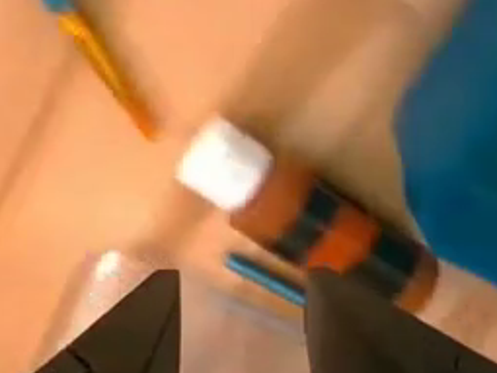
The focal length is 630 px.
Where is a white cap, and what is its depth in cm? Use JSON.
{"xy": [225, 166], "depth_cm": 21.3}
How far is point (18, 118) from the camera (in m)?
0.232
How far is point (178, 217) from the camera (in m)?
0.249
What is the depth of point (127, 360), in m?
0.071
